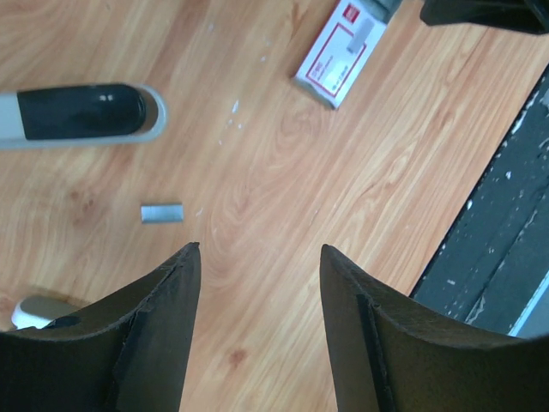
> Give the depth of the spot at pixel (373, 45) relative to the camera. Give it in metres.
0.265m
> Need the farther of the spot at pixel (277, 372) and the spot at pixel (320, 38) from the camera.
the spot at pixel (277, 372)
> At what distance from the camera does the spot at pixel (175, 81) appear? Give it in metres.
0.248m
> From where this photo was taken, how far away is the spot at pixel (312, 196)? Give it in metres.
0.289m
> Distance of the spot at pixel (547, 152) relative to the spot at pixel (373, 45)? Give it in metres.
0.195m
